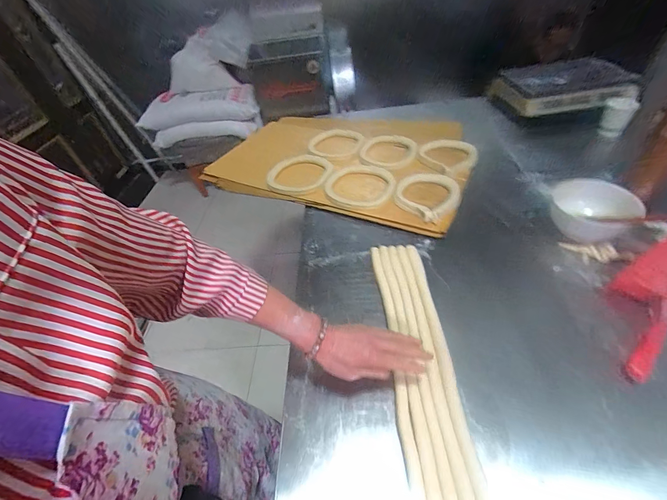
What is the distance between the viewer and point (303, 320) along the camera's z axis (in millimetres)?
412

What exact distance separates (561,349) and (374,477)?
0.359 meters

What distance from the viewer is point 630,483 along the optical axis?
37.6cm

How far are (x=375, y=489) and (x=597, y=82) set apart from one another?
117.6 cm

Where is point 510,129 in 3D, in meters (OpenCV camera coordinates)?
(0.622, -0.424, 1.061)

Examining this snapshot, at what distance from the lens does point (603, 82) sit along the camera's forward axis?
2.862 feet

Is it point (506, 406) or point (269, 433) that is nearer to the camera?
point (506, 406)

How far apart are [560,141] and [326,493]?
47.29 inches

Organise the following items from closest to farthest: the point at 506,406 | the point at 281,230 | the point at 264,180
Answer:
the point at 506,406 < the point at 281,230 < the point at 264,180

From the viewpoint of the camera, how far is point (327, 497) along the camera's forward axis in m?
0.402

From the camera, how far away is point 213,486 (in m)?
0.343

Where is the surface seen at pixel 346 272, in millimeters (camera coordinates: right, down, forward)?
(27, 48, 657)

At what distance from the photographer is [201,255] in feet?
1.156

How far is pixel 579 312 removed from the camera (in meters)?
0.524

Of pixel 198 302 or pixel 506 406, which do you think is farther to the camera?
pixel 506 406

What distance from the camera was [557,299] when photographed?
0.553 metres

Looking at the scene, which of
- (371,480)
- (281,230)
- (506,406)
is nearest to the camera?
(371,480)

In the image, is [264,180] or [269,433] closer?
[269,433]

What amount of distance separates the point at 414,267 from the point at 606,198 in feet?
1.386

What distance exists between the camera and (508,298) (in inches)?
22.41

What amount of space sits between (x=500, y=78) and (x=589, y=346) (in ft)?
2.627

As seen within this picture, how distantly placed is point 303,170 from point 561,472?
886 mm

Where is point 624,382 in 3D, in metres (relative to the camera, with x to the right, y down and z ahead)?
(0.421, 0.192, 0.436)
